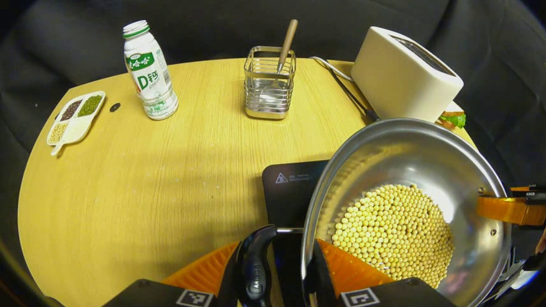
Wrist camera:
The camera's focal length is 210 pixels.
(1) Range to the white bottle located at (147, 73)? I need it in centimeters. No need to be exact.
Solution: 24 cm
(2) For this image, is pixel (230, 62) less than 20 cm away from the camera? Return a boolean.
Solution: false
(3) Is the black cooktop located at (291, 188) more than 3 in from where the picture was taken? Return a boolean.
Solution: true
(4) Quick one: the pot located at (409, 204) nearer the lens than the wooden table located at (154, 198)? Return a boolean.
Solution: true
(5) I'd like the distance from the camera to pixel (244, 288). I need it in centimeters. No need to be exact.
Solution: 9 cm
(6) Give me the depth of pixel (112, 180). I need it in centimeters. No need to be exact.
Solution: 24 cm
